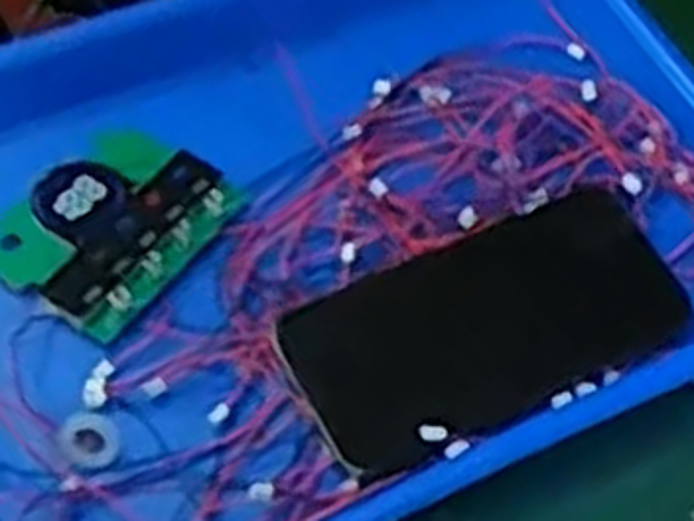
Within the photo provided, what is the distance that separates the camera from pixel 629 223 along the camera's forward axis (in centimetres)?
56.6

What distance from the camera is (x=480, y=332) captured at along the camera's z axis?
54.0 centimetres

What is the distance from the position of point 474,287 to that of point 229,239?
0.094 meters

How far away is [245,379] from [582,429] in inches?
4.82

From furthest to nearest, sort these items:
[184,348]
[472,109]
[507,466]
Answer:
1. [472,109]
2. [184,348]
3. [507,466]

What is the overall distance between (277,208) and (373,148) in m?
0.047

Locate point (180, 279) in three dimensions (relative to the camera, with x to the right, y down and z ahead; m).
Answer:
(-0.061, 0.007, 0.562)

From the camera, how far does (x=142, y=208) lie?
1.881ft

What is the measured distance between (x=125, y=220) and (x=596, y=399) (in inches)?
7.46

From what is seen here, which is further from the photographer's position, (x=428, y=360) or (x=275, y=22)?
(x=275, y=22)

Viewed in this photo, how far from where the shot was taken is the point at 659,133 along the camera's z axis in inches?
23.75

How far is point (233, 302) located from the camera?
55.8 centimetres

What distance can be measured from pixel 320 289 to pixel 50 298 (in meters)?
0.097

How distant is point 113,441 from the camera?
52.9cm

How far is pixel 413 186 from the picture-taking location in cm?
58.8

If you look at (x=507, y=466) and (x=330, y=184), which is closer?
(x=507, y=466)

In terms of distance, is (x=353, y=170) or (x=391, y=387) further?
(x=353, y=170)

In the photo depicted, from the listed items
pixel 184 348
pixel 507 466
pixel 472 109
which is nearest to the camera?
pixel 507 466

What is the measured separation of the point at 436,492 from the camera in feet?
1.617

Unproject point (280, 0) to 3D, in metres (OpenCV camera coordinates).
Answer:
(-0.027, -0.107, 0.624)

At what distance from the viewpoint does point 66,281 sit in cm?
55.7

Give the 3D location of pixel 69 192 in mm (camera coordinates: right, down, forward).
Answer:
(-103, -25, 575)

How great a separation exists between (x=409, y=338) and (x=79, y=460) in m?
0.122
